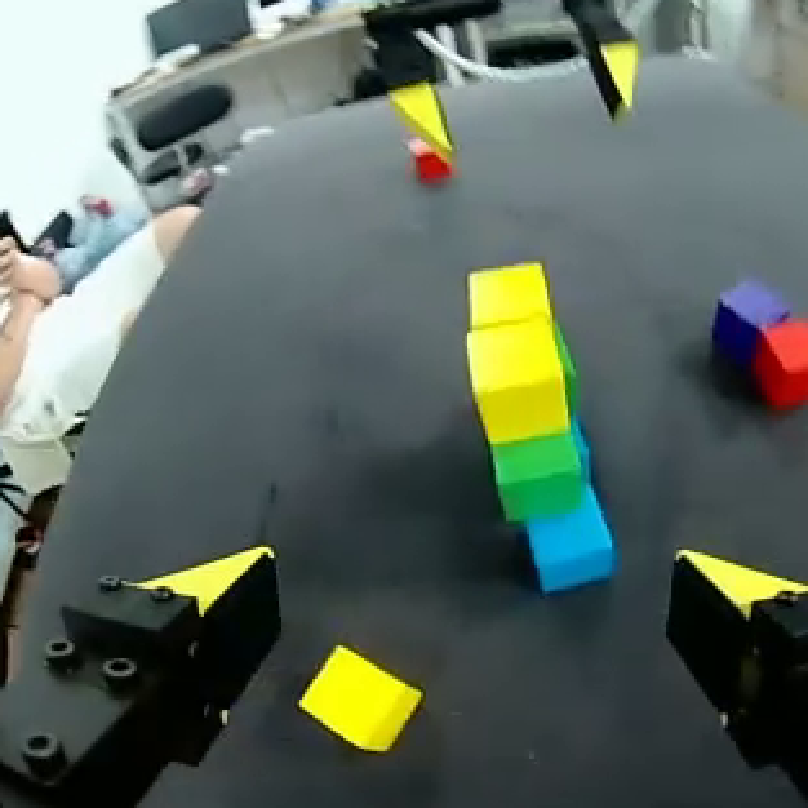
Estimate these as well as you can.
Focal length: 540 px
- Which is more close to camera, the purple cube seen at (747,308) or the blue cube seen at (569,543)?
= blue cube
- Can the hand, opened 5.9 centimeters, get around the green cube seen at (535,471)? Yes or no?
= yes
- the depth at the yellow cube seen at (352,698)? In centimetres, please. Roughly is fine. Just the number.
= 17
